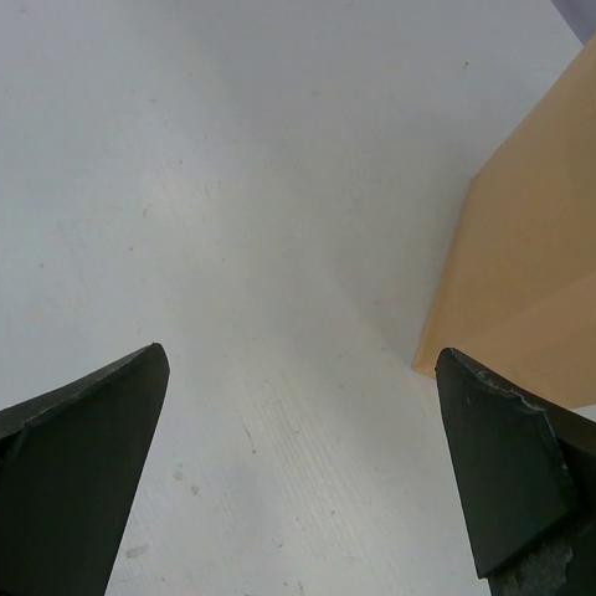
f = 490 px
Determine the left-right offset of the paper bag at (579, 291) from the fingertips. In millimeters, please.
Roughly 127 millimeters to the right.

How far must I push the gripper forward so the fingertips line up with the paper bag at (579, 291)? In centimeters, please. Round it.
7 centimeters in the pointing direction.

